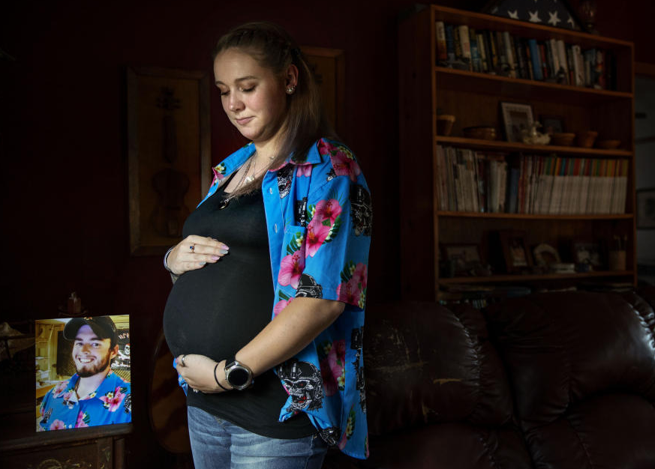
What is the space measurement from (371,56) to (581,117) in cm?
143

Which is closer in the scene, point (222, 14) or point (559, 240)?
point (222, 14)

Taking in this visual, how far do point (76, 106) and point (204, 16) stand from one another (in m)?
0.66

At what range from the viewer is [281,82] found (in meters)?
1.26

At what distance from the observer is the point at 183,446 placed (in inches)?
81.4

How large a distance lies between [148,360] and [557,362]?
1577 mm

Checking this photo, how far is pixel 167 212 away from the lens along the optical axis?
2.52 metres

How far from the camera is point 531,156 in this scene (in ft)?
10.4

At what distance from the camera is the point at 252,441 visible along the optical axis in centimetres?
114

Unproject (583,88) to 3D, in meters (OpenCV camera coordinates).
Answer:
(1.34, -0.76, 3.17)

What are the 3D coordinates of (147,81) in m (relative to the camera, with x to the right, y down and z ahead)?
(-0.73, -0.62, 2.48)

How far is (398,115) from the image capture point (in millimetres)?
3019

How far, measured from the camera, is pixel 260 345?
1098mm

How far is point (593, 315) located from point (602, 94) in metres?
1.87

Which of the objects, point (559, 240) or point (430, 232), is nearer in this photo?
point (430, 232)

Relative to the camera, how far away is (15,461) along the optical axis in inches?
58.6

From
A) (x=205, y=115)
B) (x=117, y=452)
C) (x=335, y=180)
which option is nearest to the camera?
(x=335, y=180)

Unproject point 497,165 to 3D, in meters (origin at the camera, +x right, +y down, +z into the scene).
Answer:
(0.85, -0.34, 3.04)

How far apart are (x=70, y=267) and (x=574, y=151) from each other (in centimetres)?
249

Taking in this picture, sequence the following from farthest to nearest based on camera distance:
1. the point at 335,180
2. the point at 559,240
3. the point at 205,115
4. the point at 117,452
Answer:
the point at 559,240 → the point at 205,115 → the point at 117,452 → the point at 335,180

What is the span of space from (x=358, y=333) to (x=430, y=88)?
1.81 m

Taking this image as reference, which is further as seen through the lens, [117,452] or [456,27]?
[456,27]

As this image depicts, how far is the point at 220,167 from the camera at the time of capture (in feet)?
4.86
